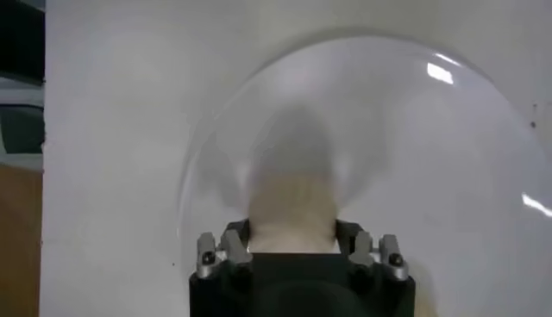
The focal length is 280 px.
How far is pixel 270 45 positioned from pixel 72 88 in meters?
0.177

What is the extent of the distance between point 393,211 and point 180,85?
0.718 feet

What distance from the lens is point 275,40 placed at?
25.2cm

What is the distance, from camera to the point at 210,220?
24.3 cm

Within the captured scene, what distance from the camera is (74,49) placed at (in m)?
0.245

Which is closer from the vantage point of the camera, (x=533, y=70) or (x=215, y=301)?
(x=215, y=301)

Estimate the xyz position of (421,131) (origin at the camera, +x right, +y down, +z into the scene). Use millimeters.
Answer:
(124, -25, 246)

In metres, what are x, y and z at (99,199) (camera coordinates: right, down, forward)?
(-0.155, 0.034, 0.242)

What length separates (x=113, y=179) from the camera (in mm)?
243

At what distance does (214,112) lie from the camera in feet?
0.812

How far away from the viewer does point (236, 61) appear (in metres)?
0.250

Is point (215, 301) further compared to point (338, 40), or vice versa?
point (338, 40)

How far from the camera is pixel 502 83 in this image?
0.260 meters

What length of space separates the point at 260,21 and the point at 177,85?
3.66 inches

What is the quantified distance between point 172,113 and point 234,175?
0.253ft

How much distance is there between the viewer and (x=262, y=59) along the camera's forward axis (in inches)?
9.86
